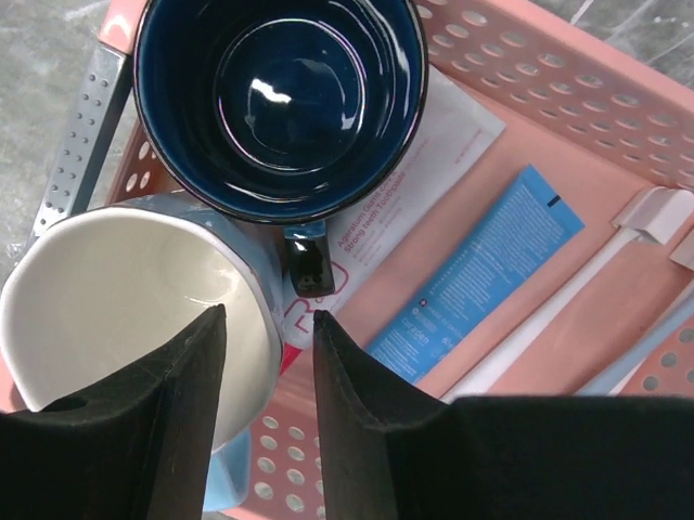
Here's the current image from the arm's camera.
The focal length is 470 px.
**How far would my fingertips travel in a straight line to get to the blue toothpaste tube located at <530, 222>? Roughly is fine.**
0.15 m.

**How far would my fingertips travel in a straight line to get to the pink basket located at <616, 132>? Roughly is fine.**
0.16 m.

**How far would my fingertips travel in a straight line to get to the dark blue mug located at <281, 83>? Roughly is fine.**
0.12 m.

